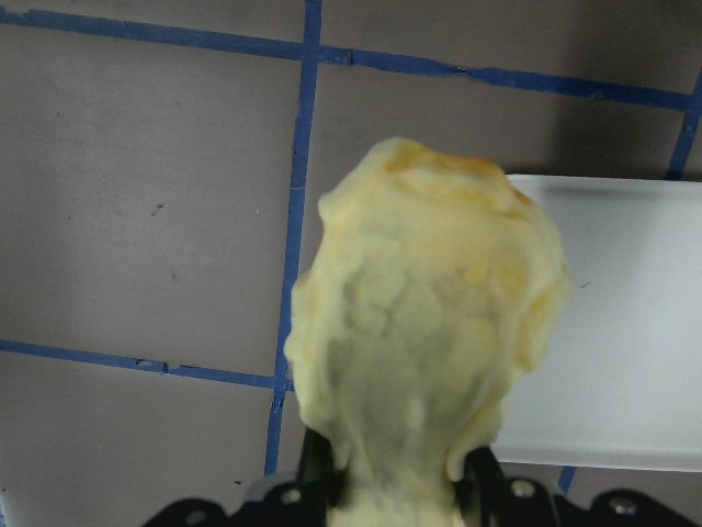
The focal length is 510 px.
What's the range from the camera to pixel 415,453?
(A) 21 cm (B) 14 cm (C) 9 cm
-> (B) 14 cm
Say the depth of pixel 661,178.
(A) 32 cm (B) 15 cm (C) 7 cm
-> (A) 32 cm
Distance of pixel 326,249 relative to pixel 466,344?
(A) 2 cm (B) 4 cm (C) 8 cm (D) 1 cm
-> (B) 4 cm
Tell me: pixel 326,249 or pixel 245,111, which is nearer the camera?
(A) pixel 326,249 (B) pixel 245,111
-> (A) pixel 326,249
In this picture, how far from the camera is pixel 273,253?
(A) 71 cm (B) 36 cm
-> (B) 36 cm
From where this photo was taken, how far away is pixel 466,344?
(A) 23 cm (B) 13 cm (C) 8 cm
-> (B) 13 cm
